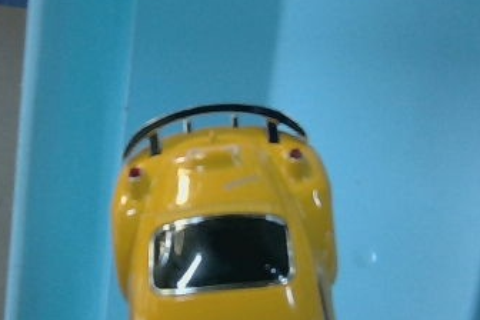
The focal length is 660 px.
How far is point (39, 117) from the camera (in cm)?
19.4
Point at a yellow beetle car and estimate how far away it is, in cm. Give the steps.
Position in the image: (222, 206)
Opposite edges: (130, 312), (330, 301)
Size in pixels = √((330 − 130)² + (312 − 301)²) = 200 px
True size ≈ 3.9 cm
Distance from the camera = focal length × true size / size in pixels = 660 × 3.9 / 200 = 12.9 cm
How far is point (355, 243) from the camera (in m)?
0.285
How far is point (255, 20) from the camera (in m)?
0.274
